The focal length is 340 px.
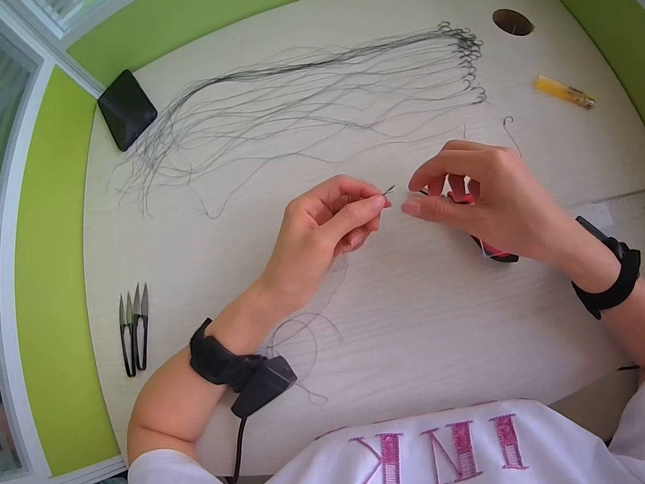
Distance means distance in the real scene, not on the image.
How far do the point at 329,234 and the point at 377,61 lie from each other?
0.252 metres

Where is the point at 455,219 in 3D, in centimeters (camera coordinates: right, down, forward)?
(9.1, -1.6, 22.2)

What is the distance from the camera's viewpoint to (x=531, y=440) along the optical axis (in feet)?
0.593

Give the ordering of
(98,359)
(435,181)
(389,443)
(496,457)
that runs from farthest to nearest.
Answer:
(98,359) → (435,181) → (389,443) → (496,457)

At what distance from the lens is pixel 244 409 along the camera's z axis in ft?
0.936

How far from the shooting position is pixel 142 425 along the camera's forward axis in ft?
0.883

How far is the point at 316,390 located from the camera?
30.7 centimetres

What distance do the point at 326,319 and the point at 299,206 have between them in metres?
0.116

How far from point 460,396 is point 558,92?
14.53 inches

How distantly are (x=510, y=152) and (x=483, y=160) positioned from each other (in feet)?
0.080

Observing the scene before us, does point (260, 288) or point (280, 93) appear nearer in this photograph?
point (260, 288)

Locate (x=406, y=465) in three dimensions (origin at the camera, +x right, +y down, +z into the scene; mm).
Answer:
(56, 165, 206)

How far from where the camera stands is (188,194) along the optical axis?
1.256 feet

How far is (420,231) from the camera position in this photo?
31.1 cm

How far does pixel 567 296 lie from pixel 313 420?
27.9 cm

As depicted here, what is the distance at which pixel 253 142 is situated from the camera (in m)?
0.376

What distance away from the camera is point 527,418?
0.200 m

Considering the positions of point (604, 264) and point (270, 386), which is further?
point (270, 386)

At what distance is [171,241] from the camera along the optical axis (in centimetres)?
37.4

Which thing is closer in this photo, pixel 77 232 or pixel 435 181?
pixel 435 181

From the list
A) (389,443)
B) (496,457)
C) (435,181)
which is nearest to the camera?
(496,457)

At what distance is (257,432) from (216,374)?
90 mm

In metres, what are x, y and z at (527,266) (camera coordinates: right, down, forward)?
(0.195, 0.024, 0.282)
